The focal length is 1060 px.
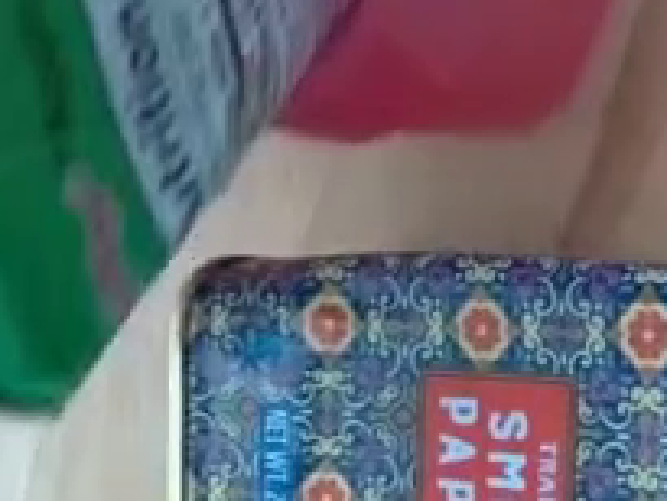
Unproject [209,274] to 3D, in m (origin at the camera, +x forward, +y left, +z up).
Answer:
(0.149, 0.015, -0.004)

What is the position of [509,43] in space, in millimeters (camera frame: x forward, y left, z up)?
(164, -27, 32)

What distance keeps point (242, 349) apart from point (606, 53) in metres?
0.07

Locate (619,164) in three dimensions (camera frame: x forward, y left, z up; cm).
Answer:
(16.4, -4.5, 1.4)

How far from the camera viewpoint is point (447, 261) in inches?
5.01

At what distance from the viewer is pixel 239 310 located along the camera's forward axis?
144 millimetres

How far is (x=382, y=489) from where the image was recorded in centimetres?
12.9

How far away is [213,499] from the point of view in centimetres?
14.5

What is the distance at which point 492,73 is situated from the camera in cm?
16.6

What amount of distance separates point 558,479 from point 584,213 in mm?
63

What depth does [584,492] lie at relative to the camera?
0.371 ft

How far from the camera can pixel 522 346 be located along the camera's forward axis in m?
0.12

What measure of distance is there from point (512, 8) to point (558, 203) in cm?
3.1

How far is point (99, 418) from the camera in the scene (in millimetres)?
228

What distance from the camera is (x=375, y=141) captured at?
19.1 centimetres
